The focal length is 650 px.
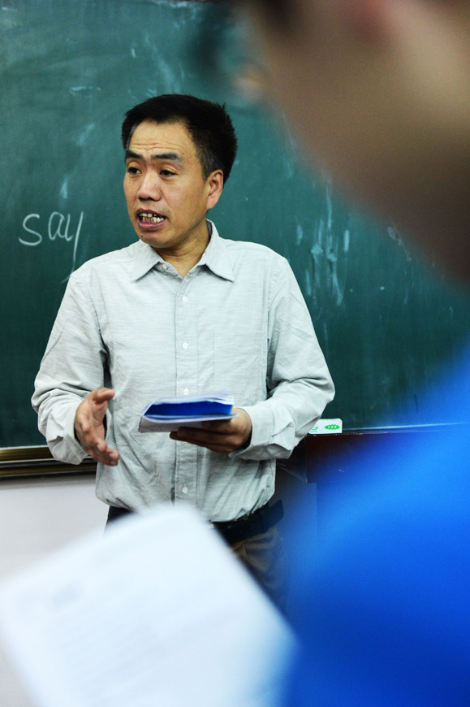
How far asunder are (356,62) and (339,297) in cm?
93

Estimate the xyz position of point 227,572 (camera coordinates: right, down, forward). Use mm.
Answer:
(-7, 197, 590)

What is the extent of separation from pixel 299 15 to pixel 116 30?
28.7 inches

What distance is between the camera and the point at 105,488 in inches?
54.7

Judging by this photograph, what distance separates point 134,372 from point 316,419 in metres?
0.42

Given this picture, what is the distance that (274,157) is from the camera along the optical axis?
82.8 inches

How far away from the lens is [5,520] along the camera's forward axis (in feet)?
6.35

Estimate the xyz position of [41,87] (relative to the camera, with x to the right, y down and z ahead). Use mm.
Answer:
(-571, -785, 1929)

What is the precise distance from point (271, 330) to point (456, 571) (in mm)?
895

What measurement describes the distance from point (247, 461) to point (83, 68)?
4.27 feet

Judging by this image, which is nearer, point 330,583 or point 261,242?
point 330,583

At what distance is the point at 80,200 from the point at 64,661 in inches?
65.5

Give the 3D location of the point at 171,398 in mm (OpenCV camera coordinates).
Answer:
(-101, 72, 1050)

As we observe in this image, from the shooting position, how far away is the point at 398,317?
220 cm

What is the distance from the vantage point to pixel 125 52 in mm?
1979

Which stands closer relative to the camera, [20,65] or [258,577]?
[258,577]

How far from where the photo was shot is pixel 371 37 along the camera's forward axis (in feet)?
4.03

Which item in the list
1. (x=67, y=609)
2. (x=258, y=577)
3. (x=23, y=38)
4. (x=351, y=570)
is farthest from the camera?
(x=23, y=38)

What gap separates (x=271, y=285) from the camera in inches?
60.2

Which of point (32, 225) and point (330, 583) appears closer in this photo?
point (330, 583)

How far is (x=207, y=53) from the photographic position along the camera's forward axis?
205cm

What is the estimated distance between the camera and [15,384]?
6.40 feet

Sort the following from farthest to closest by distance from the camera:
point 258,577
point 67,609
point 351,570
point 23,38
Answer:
1. point 23,38
2. point 258,577
3. point 351,570
4. point 67,609
